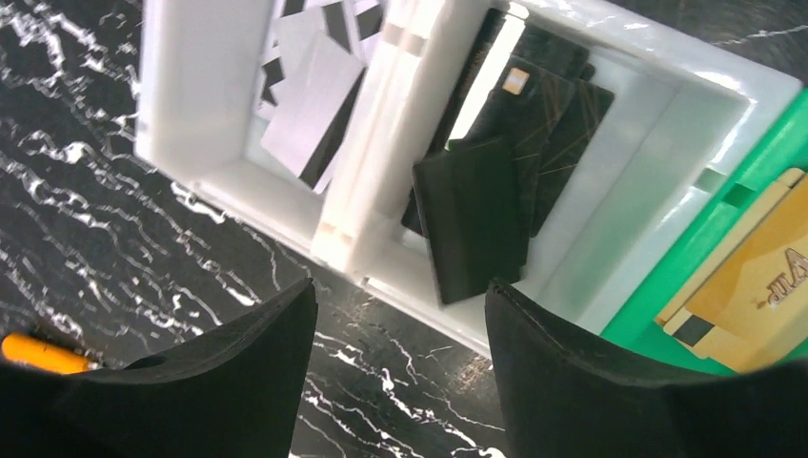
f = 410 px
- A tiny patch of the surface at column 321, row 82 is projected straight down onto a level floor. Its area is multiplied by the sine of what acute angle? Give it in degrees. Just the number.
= 87
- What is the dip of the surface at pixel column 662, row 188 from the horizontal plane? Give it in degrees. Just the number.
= 90
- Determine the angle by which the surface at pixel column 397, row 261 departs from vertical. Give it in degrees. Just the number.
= 6
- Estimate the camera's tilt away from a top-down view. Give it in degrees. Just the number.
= 28
